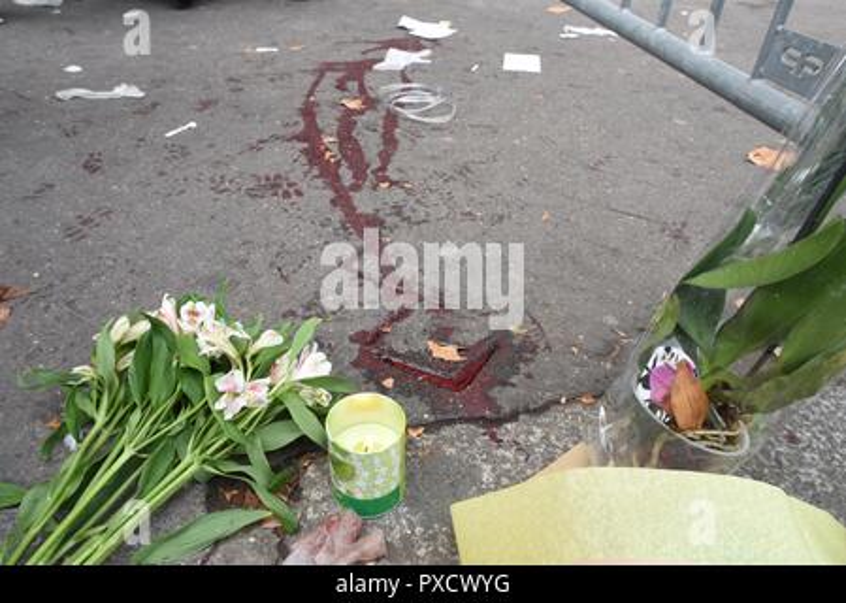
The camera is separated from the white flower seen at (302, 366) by 70.6 centimetres.
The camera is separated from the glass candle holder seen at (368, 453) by 62.1 centimetres.
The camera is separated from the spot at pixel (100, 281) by 91.1 centimetres.
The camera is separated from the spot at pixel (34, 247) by 96.8 centimetres.
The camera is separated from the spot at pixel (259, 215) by 104.8 centimetres.
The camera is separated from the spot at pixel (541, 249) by 100.1 centimetres.
